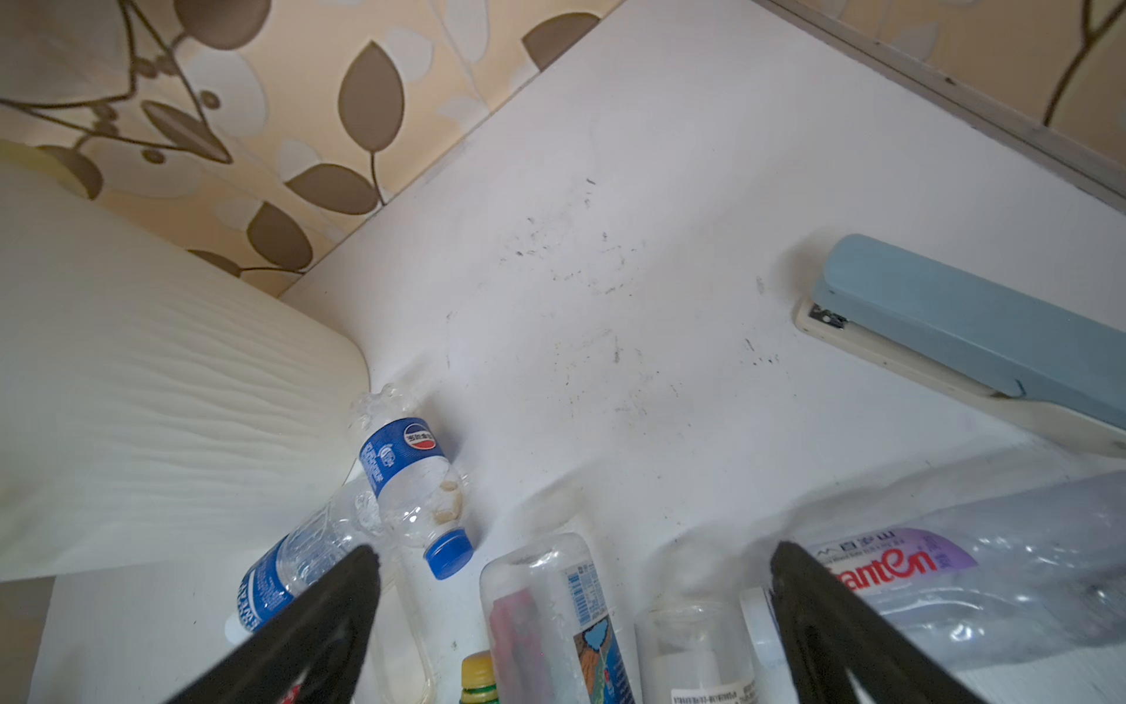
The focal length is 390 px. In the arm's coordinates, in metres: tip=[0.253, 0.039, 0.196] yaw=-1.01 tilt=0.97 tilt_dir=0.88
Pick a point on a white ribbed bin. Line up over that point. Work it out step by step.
White ribbed bin: at (177, 389)
Going straight down, the gripper lands at: (699, 555)
Gap right in the image ~ -0.299 m
Gap up in the image ~ 0.088 m
Image right, in the arm's axes = (cos(yaw), sin(yaw)) = (cos(-1.01), sin(-1.01)) = (0.532, -0.847)
Image up, in the arm's axes = (-sin(yaw), cos(yaw)) = (0.847, 0.532)
Move = gap right * image right + gap up * image up = -0.299 * (0.532, -0.847) + 0.088 * (0.847, 0.532) = (-0.085, 0.300) m
Goal = tip + move = (0.253, 0.039) + (-0.085, 0.300) = (0.168, 0.339) m
Distance to move = sqrt((-0.085)**2 + 0.300**2) = 0.312 m
Lined up before the move (within 0.02 m)? 0.312 >= 0.02, so no
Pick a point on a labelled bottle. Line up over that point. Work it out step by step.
Labelled bottle: at (994, 578)
Going straight down, the gripper lands at: (699, 555)
Gap right in the image ~ 0.125 m
Gap up in the image ~ -0.005 m
Image right, in the arm's axes = (cos(yaw), sin(yaw)) = (cos(-1.01), sin(-1.01)) = (0.532, -0.847)
Image up, in the arm's axes = (-sin(yaw), cos(yaw)) = (0.847, 0.532)
Move = gap right * image right + gap up * image up = 0.125 * (0.532, -0.847) + (-0.005) * (0.847, 0.532) = (0.062, -0.109) m
Goal = tip + move = (0.253, 0.039) + (0.062, -0.109) = (0.315, -0.070) m
Distance to move = sqrt(0.062**2 + (-0.109)**2) = 0.125 m
Lined up before the move (within 0.02 m)? 0.125 >= 0.02, so no
